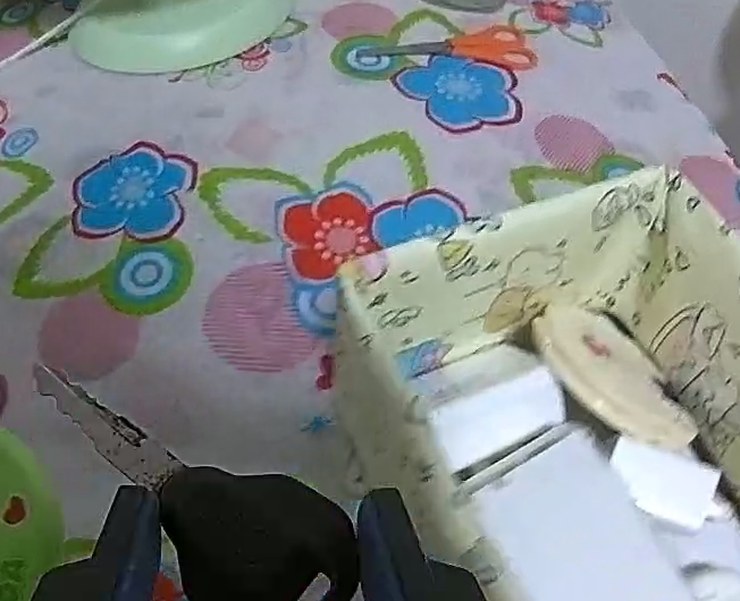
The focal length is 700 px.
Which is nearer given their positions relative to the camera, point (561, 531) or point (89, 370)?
point (561, 531)

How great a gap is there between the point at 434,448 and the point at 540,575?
61 millimetres

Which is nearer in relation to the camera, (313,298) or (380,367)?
(380,367)

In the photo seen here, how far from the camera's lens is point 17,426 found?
0.30 m

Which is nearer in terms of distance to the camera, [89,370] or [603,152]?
[89,370]

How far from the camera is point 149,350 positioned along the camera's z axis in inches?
12.87

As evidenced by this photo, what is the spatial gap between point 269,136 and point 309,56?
9.2 centimetres

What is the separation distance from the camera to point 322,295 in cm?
35.1

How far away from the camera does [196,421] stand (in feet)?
1.01

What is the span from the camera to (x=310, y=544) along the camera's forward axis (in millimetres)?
114

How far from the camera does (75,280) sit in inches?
13.82

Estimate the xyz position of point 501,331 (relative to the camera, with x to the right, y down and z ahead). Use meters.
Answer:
(0.056, 0.013, 0.294)

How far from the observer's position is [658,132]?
443mm

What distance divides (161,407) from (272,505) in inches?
8.14

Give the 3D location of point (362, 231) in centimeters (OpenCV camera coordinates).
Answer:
(-0.4, -3.7, 37.7)

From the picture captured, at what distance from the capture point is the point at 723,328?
25.7cm

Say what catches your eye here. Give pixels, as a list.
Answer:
- toothed blade [100, 425]

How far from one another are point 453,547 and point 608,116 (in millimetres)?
354
